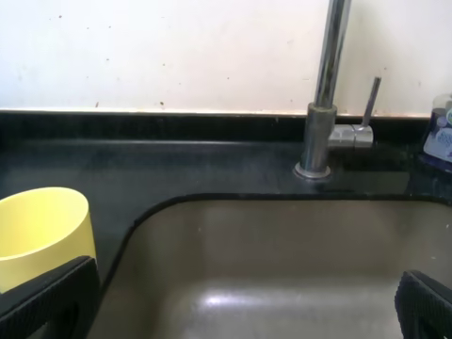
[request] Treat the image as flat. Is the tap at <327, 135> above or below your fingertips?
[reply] In the image, the tap at <327, 135> is above the fingertips.
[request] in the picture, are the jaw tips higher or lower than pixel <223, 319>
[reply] In the picture, the jaw tips appear higher than pixel <223, 319>.
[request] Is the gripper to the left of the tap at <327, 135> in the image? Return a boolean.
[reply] True
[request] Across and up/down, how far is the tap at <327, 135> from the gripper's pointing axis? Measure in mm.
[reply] To center the tap at <327, 135> on the tool axis, the gripper moves 98 millimeters to the right and 74 millimeters down.
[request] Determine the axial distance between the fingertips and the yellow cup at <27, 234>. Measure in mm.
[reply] 111 millimeters in the pointing direction.
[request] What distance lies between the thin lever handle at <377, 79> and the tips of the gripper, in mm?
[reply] I estimate 358 millimeters.
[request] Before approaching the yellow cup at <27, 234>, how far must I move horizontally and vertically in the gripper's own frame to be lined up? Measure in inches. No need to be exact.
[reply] You'd move 7 inches to the left and 3 inches down.
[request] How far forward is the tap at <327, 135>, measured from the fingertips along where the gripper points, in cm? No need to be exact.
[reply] I'd say 31 centimeters.
